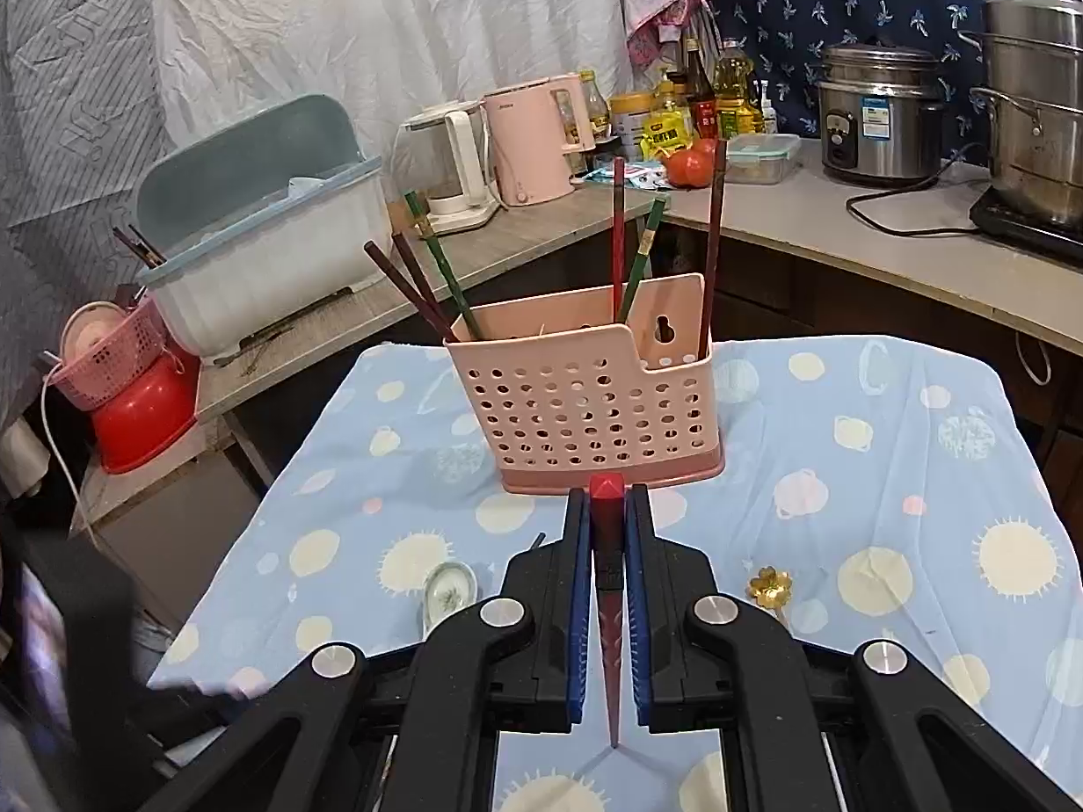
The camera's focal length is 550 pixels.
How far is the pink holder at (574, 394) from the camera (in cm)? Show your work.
Real span ≈ 17.9 cm
Opposite edges: (473, 408), (711, 374)
Span in the image = sqrt((711 - 473)^2 + (408 - 374)^2) = 240 px
Distance from the camera = focal length * real span / span in the image = 550 * 17.9 / 240 = 41.0 cm
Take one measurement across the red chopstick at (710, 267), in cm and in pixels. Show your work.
Real span ≈ 15.6 cm
Opposite edges: (703, 359), (722, 138)
Span in the image = sqrt((722 - 703)^2 + (359 - 138)^2) = 222 px
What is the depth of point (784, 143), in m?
0.964
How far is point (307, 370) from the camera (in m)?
0.665
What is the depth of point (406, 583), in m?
0.377
